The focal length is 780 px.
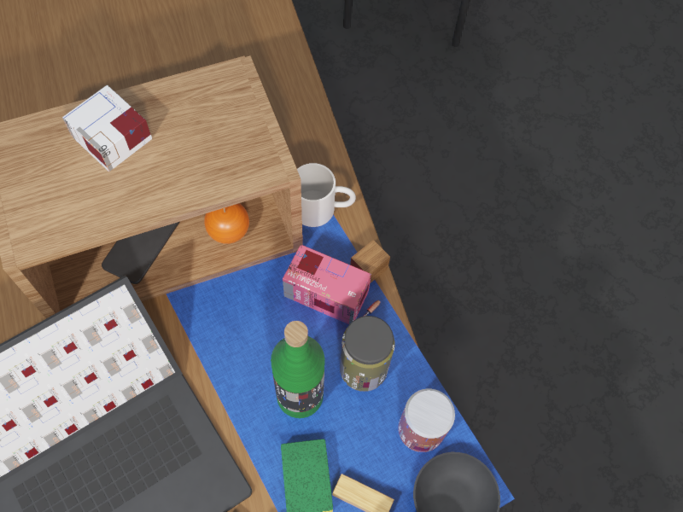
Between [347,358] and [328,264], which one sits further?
[328,264]

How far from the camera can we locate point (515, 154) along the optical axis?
2512 mm

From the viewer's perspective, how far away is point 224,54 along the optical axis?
5.129 feet

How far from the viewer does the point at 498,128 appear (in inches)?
100.48

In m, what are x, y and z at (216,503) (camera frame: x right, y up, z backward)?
(-0.189, -0.374, -1.182)

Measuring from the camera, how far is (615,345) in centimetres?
224.3

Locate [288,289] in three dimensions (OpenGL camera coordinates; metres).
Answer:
(-0.087, -0.056, -1.304)

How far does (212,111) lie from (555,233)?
146.7 cm

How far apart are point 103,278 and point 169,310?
12.4 centimetres

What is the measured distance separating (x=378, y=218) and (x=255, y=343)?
1149 millimetres

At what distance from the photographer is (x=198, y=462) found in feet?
3.96

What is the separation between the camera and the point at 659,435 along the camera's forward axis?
2134 mm

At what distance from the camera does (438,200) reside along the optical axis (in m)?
2.43

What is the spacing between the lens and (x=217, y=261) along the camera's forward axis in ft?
4.42

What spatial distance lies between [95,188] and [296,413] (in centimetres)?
45.8

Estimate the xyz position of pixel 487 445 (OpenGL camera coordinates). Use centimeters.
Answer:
(39.2, -50.9, -210.8)

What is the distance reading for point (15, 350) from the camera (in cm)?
110.9

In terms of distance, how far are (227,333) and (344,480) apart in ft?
1.02

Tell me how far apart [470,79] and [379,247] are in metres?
1.47

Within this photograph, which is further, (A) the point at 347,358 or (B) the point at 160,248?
(B) the point at 160,248
